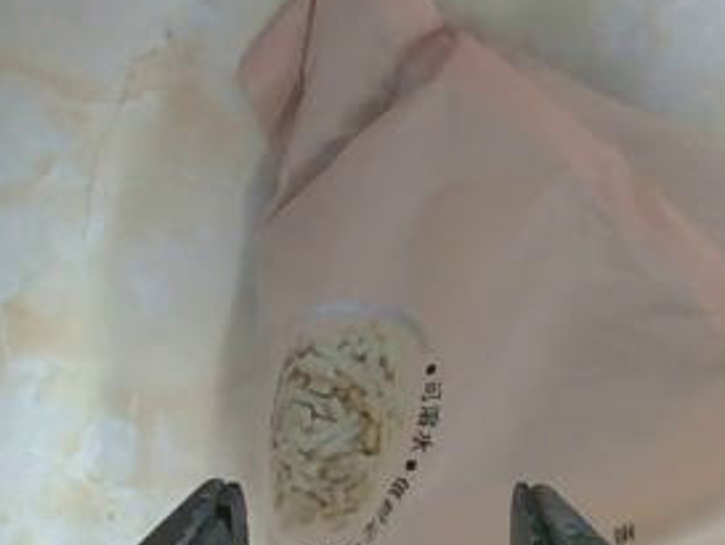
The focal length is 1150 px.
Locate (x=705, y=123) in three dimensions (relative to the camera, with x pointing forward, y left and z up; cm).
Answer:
(28.9, -8.6, 3.7)

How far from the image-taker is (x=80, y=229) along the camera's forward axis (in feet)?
0.79

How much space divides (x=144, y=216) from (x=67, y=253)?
0.058ft

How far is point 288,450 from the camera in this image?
0.21m

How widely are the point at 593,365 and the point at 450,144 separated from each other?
0.06 metres

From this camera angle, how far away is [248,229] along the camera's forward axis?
0.829ft

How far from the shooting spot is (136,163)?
240mm

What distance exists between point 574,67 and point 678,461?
12.8 centimetres

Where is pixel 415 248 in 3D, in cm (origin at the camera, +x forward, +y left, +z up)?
(21.1, -1.0, 0.4)

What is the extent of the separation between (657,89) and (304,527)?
0.15 metres

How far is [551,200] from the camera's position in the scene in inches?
7.91

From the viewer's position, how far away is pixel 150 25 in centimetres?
23.4

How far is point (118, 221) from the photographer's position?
242 millimetres

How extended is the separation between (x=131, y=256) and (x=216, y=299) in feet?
0.07

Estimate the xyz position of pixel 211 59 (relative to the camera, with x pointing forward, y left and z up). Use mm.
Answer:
(240, 31, 43)

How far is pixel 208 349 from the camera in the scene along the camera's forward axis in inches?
10.12

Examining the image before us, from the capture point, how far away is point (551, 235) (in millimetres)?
197
